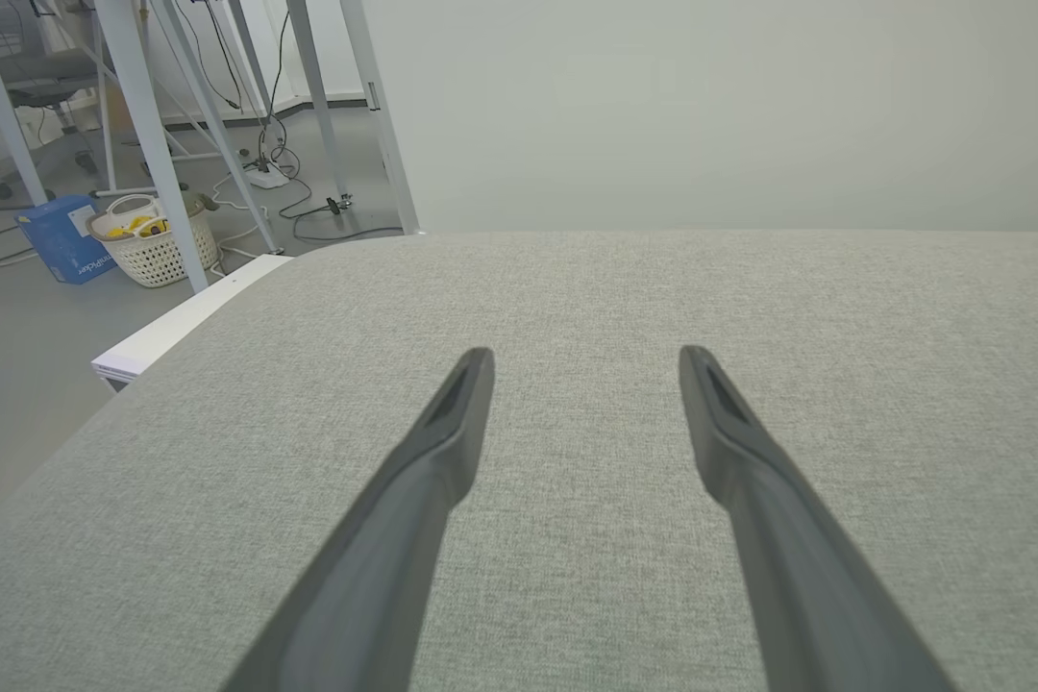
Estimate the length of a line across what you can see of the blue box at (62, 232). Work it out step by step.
Physical size ≈ 21.8 cm
Edge pixels: (50, 201), (82, 284)
Size in the image = √((82 - 50)² + (284 - 201)²) = 89 px
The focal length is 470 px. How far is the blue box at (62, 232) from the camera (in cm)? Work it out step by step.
Distance from the camera = focal length · physical size / size in the image = 470 · 21.8 / 89 = 115.1 cm
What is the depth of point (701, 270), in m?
0.343
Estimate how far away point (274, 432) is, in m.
0.246
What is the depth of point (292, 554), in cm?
19.1
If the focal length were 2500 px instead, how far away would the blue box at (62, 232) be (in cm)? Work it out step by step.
Distance from the camera = focal length · physical size / size in the image = 2500 · 21.8 / 89 = 612.4 cm
